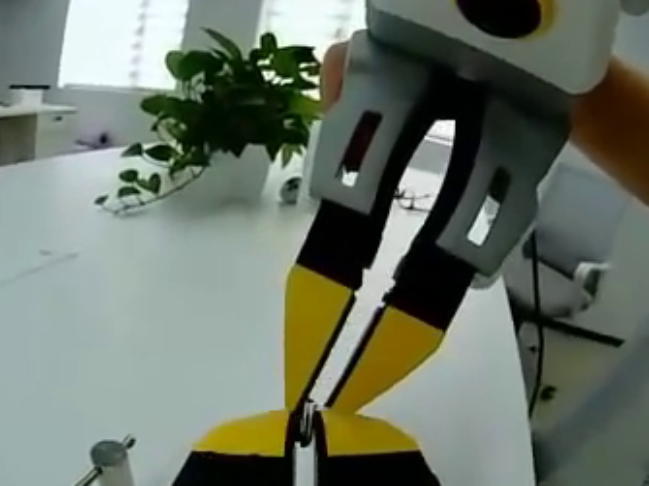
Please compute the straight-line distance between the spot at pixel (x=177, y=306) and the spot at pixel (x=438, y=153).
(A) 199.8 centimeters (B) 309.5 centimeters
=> A
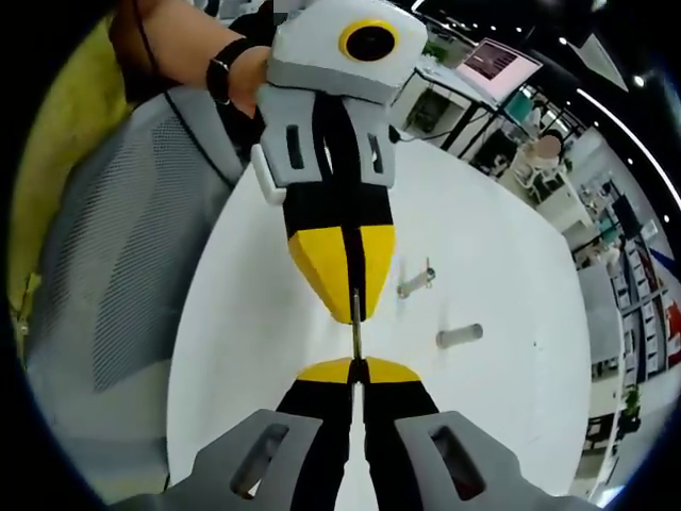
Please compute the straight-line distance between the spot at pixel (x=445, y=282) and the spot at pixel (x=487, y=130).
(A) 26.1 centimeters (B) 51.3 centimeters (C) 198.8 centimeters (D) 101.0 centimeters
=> C
